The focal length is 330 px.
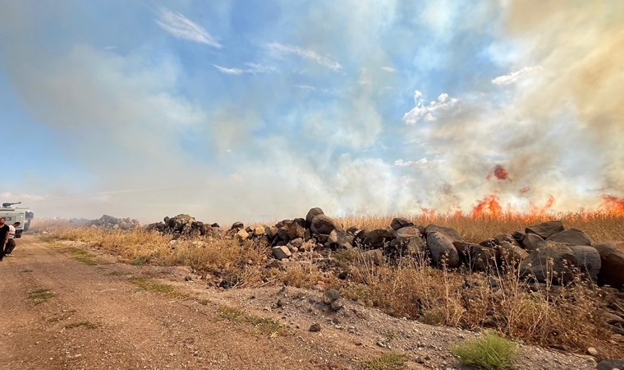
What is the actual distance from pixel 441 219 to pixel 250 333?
12.6 metres

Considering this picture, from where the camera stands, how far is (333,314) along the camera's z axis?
5.29 meters

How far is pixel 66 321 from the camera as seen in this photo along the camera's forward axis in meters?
5.29

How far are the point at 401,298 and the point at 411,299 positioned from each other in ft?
0.58

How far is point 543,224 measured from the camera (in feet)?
34.4

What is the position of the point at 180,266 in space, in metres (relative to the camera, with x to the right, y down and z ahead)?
(-3.97, 2.46, 9.90)

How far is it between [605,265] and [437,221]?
7842 mm

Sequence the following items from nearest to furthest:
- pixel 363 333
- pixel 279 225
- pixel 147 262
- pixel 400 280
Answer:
pixel 363 333, pixel 400 280, pixel 147 262, pixel 279 225

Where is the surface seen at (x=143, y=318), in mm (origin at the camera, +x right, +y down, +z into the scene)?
(-2749, 2173, 5352)

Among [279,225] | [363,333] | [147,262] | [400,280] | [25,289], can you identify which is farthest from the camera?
[279,225]

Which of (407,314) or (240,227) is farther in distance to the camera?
(240,227)

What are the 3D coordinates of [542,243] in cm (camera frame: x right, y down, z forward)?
(559, 142, 797)

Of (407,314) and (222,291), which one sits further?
(222,291)

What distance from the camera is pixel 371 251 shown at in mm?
9031

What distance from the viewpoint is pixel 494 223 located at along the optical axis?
13531 millimetres

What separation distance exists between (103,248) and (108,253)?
1.97 meters

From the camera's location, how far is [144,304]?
243 inches

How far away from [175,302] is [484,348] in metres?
5.25

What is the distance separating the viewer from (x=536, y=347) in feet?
13.7

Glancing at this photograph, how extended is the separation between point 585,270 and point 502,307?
3298 millimetres

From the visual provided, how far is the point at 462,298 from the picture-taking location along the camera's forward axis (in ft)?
18.9

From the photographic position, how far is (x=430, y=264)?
896cm

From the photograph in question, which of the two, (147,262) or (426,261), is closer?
(426,261)
